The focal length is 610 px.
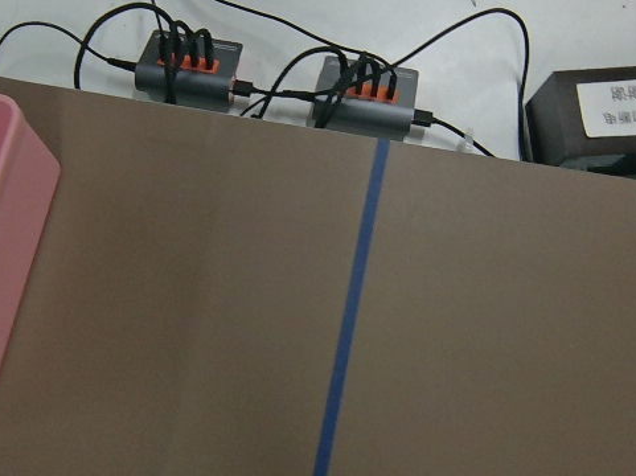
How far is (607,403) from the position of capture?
451 mm

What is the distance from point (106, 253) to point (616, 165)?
439 millimetres

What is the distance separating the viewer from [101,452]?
0.43m

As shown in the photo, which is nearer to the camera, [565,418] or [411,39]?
[565,418]

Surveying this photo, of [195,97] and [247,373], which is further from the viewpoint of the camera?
[195,97]

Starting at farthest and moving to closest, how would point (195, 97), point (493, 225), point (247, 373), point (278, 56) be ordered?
point (278, 56), point (195, 97), point (493, 225), point (247, 373)

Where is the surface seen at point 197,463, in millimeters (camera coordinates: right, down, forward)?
(-86, 161, 432)

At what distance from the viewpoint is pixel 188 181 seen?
477mm

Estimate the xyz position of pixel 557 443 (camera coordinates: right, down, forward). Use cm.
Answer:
(17.0, 14.6, 44.4)

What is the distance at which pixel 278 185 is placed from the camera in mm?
478

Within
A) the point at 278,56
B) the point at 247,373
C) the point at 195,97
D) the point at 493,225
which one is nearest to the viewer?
the point at 247,373

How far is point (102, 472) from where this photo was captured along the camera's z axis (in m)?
0.43

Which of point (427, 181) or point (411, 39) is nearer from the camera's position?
point (427, 181)

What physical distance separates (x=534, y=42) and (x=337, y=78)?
0.686ft

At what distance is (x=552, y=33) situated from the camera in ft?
2.07

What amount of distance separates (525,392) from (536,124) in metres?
0.27

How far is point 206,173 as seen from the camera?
0.48 meters

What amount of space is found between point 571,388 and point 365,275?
0.553ft

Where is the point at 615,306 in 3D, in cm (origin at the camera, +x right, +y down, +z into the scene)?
(22.1, 5.1, 46.6)

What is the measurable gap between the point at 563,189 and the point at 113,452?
1.284ft

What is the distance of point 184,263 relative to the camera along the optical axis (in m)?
0.46

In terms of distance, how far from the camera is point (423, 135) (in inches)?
23.56
